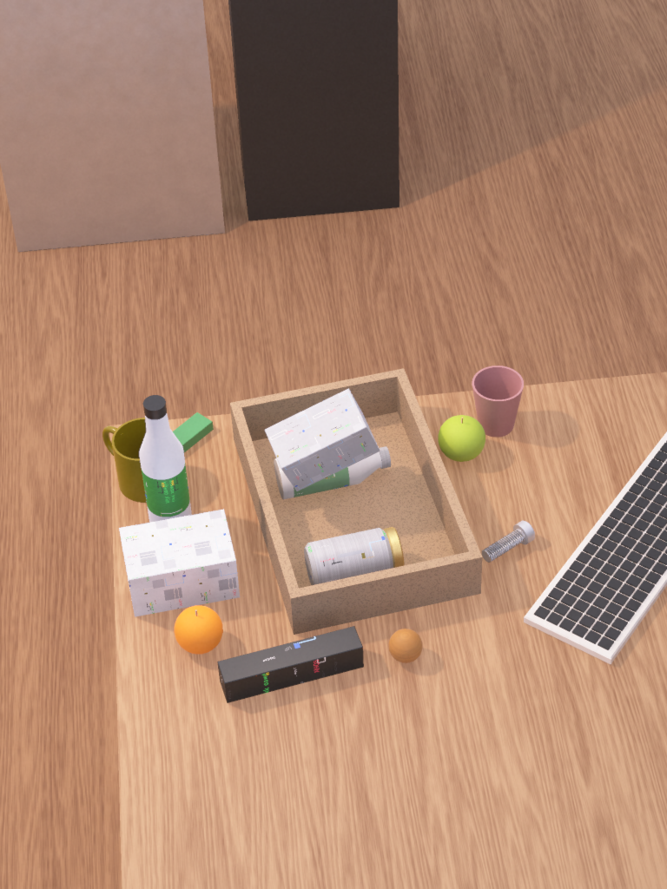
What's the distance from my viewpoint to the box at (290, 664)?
234cm
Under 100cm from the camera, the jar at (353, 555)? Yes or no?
No
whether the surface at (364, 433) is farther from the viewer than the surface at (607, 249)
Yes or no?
No
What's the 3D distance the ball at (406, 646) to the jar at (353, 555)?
15cm
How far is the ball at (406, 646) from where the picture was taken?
236cm
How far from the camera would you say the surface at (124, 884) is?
217cm
